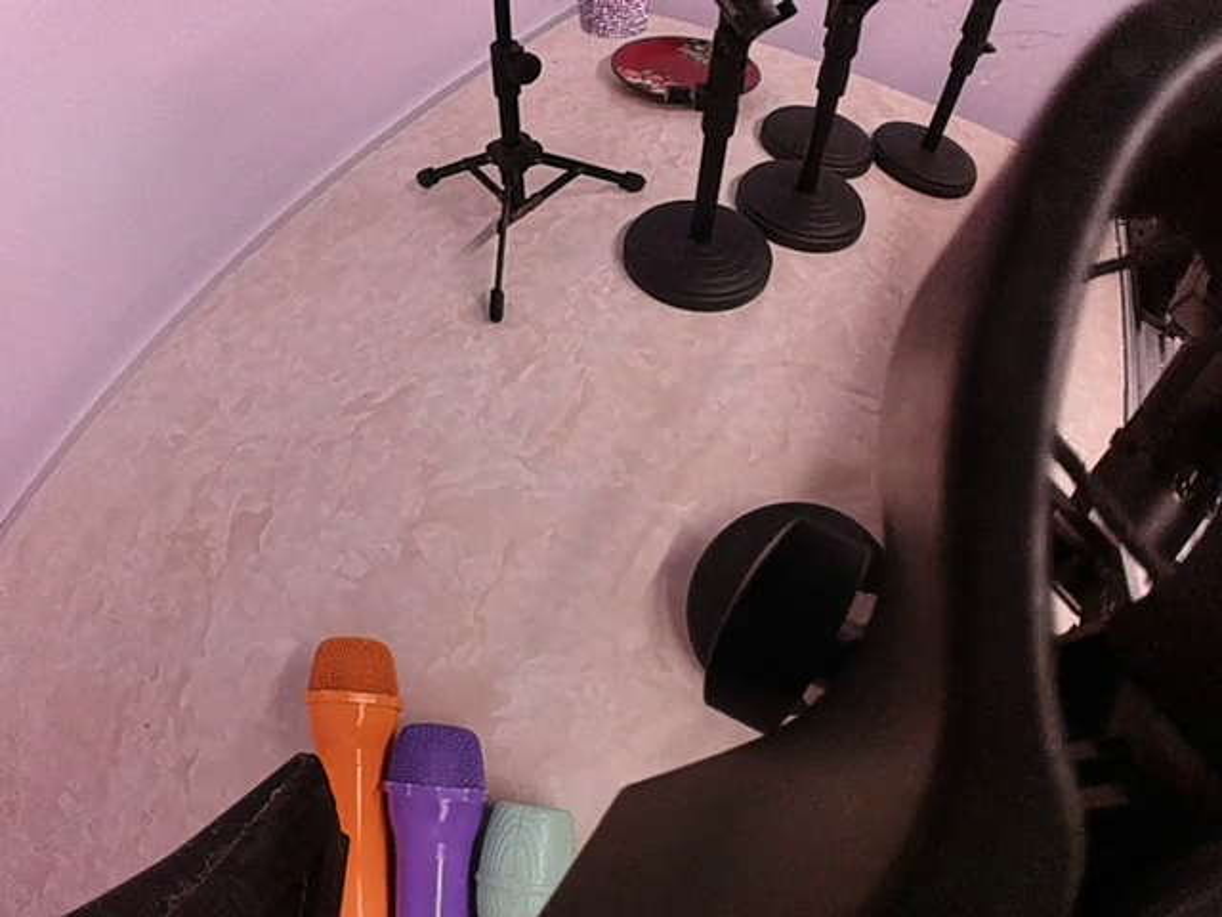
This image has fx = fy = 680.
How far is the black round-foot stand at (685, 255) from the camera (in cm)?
50.5
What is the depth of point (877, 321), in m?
0.470
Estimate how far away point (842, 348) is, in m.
0.455
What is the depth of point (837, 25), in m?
0.383
